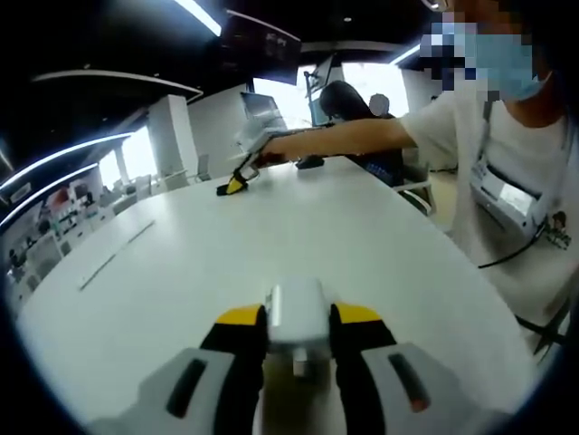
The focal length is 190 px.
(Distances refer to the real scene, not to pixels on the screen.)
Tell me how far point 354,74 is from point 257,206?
5.133m

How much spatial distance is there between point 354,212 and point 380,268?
0.119m

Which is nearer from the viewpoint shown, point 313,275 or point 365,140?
point 313,275

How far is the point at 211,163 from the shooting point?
15.677 ft

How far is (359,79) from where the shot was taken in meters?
3.721

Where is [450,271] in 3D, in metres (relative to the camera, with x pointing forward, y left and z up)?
(0.119, -0.137, -0.048)

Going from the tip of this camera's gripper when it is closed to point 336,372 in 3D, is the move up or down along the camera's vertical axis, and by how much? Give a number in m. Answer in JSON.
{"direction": "down", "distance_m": 0.030}

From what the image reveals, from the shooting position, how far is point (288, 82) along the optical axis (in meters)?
0.945

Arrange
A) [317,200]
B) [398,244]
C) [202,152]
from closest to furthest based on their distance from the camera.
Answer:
[398,244] < [317,200] < [202,152]

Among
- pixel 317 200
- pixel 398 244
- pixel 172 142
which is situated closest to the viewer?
pixel 398 244

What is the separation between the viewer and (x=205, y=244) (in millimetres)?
254

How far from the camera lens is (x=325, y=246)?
0.199 metres

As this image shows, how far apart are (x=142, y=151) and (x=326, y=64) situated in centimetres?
568.6

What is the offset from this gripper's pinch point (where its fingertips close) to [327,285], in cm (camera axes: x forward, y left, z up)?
(2.4, -3.0, -0.7)

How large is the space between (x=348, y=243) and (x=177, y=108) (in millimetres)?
4885

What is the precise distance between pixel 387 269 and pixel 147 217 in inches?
24.99

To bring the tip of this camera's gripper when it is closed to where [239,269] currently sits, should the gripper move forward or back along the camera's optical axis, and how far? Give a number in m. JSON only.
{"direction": "forward", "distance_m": 0.066}

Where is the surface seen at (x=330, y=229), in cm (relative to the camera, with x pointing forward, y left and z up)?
(23.0, -4.5, -1.6)

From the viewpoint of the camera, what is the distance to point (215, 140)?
4.572m

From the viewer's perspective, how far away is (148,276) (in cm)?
19.4

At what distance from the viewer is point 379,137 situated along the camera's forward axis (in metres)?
0.390

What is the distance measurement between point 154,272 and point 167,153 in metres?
4.423

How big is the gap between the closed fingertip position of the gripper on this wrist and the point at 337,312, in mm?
42

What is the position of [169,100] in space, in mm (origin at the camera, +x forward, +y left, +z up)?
(2985, 2769, 2584)

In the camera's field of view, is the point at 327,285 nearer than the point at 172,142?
Yes

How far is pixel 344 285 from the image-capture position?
0.473 feet

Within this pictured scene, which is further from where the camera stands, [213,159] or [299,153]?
[213,159]
